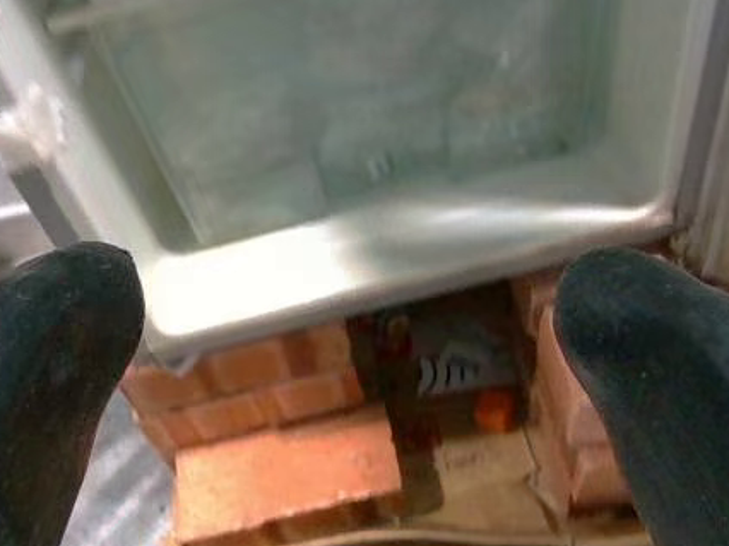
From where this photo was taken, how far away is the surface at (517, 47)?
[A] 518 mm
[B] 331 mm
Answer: [A]
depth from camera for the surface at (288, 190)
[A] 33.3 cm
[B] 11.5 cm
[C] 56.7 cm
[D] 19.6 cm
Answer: [C]
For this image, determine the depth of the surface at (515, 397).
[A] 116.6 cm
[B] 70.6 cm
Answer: [B]
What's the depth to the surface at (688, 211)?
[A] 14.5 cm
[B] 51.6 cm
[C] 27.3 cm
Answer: [B]
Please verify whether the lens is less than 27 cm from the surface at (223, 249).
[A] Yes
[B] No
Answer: [B]
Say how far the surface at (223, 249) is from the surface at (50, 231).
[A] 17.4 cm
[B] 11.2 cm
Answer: [A]
